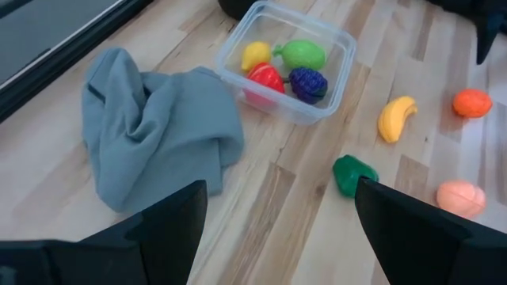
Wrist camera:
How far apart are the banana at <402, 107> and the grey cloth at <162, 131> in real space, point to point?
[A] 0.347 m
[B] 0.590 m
[A]

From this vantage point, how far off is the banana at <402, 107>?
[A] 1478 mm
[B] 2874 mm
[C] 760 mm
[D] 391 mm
[D]

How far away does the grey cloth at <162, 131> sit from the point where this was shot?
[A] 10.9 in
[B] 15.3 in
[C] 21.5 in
[A]

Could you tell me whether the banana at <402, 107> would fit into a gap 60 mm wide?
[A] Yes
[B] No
[A]

